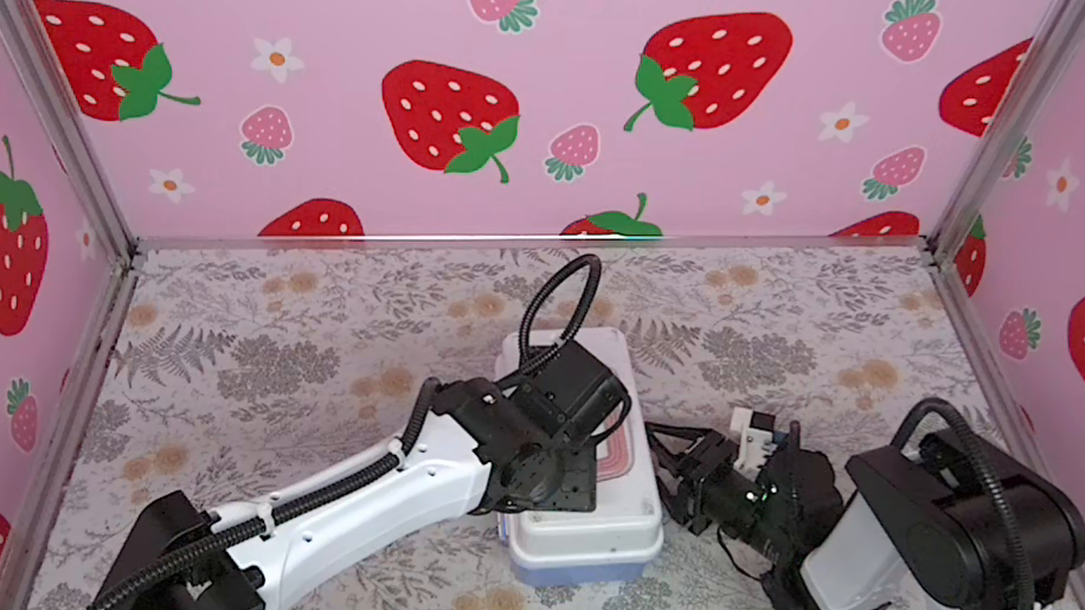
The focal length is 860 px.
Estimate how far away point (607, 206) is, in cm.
123.3
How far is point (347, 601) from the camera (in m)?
0.91
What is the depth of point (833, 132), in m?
1.14
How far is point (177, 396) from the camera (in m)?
1.08
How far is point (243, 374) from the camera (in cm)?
110.0
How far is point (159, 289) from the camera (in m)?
1.19
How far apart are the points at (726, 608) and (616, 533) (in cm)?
17.0
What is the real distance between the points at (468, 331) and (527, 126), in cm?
28.1
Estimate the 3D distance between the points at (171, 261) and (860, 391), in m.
0.94
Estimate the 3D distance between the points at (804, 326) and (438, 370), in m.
0.49
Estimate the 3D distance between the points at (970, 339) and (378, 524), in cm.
99.3
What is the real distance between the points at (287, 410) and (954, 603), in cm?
75.4
